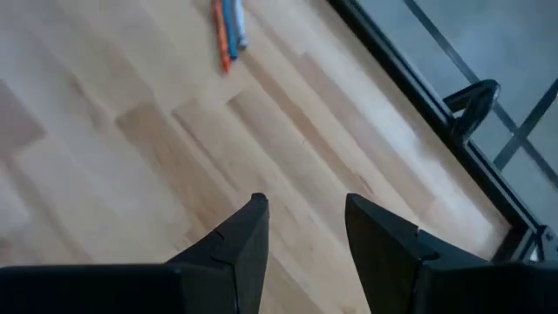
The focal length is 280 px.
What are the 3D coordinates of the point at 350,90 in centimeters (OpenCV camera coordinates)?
(7.6, -7.7, 32.6)

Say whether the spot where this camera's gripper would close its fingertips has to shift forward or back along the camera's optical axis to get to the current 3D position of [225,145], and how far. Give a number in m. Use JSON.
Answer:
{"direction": "forward", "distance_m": 0.163}

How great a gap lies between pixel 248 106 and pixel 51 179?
0.177 metres

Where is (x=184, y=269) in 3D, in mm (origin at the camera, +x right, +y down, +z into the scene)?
(-12, 14, 35)

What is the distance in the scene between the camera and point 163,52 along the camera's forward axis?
27.3 cm

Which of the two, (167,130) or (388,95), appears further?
(388,95)

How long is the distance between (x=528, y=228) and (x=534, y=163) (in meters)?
1.783

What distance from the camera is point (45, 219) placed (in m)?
0.219

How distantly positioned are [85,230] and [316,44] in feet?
0.959

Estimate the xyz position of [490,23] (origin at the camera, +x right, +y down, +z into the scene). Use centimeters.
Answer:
(133.0, -85.9, 180.3)

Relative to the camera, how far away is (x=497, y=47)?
1.777m

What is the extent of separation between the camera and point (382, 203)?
30.7cm

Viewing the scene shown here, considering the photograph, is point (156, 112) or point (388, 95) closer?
point (156, 112)

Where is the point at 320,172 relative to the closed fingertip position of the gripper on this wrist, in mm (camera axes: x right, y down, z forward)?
(27, -2, 185)

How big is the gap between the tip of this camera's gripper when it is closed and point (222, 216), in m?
0.167

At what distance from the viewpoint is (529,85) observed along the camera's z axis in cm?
179.4

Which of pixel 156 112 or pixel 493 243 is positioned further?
pixel 493 243

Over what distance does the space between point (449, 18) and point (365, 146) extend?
1.860 meters

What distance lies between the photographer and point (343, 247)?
0.284 metres

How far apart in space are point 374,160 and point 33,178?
31.5 centimetres

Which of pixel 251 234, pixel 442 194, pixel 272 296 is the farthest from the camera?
pixel 442 194

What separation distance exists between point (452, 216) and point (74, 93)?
1.349ft

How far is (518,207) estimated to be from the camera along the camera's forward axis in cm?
34.4

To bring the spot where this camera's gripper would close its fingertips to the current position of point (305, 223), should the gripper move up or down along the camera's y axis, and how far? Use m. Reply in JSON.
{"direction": "down", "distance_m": 0.047}

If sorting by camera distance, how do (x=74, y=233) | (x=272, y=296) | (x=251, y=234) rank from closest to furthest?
1. (x=251, y=234)
2. (x=74, y=233)
3. (x=272, y=296)

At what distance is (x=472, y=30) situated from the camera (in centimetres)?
173.7

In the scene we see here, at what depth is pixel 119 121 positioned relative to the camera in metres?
0.249
